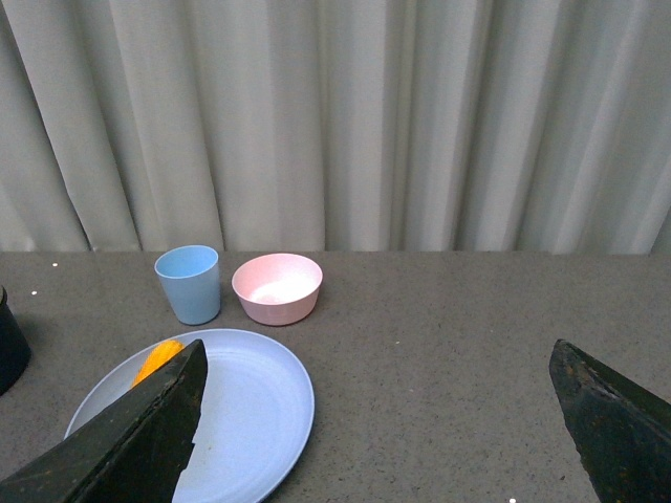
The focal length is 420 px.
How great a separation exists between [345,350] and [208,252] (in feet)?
0.741

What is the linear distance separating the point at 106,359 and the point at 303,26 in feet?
1.594

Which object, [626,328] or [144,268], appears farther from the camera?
[144,268]

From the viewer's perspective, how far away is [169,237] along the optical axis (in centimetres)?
68.1

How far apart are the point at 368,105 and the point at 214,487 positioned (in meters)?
0.501

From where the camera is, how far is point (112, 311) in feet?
1.882

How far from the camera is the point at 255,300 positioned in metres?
0.585

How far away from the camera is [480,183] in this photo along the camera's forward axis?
0.681 m

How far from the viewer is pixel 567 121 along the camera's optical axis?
0.627 metres

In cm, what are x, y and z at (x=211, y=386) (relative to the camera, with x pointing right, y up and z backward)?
(-13.5, -14.0, -45.0)

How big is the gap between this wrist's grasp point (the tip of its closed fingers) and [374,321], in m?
0.454

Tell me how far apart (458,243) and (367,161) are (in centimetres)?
23.5

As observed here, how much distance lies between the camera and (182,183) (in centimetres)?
63.7

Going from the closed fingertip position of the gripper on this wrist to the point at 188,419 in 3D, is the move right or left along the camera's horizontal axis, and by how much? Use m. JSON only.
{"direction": "left", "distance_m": 0.039}

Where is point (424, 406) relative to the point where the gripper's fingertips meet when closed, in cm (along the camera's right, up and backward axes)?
(8.3, -13.1, -32.8)

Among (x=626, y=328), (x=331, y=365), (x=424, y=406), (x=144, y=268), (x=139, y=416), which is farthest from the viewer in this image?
(x=144, y=268)

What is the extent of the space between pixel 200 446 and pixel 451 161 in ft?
1.669

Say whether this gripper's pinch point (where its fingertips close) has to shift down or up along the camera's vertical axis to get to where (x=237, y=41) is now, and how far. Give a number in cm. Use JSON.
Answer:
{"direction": "up", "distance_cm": 30.4}

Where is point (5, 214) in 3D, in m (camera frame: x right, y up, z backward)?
(-0.547, 0.070, -0.684)

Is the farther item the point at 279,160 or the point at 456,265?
the point at 456,265

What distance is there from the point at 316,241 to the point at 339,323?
204mm

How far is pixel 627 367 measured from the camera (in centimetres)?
47.3

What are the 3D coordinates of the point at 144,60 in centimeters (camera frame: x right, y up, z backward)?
(-24.9, 25.6, -53.8)

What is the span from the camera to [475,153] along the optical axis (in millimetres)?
666

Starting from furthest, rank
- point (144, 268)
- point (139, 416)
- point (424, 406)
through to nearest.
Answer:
point (144, 268) > point (424, 406) > point (139, 416)

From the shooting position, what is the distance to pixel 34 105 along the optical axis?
592 millimetres
